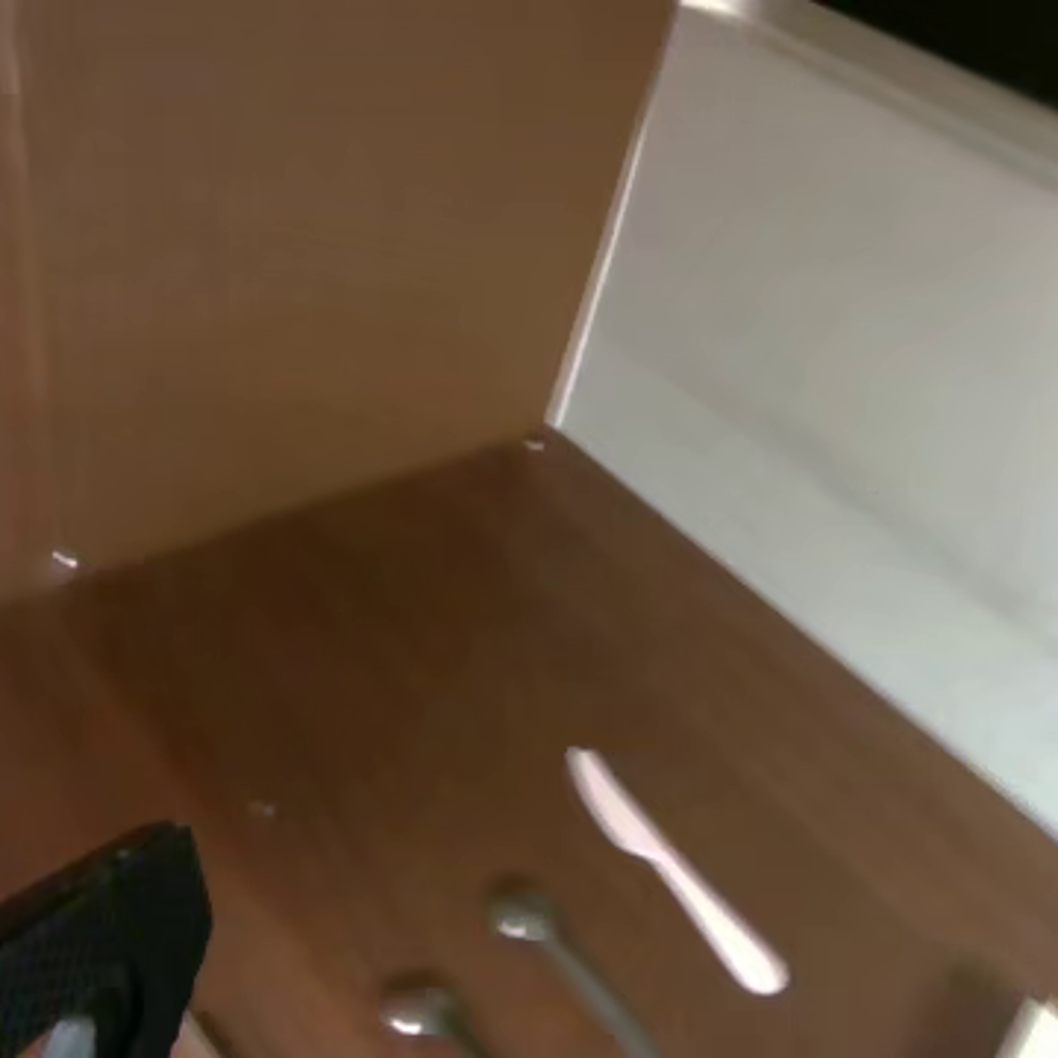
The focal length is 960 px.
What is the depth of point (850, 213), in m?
0.610
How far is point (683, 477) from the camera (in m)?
0.763
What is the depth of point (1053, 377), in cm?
55.8
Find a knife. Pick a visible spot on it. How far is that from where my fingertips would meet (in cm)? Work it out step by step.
Where the fingertips would meet: pixel (653, 868), depth: about 9.5 cm
Knife: pixel (750, 956), depth: about 50.8 cm
Ahead = object depth - fingertip depth = 50.8 - 9.5 = 41.3 cm
Right of the fingertips: about 4.8 cm
Down from the fingertips: about 19.4 cm
Total distance = sqrt(ahead^2 + right^2 + down^2) = sqrt(41.3^2 + 4.8^2 + 19.4^2) = 45.9 cm
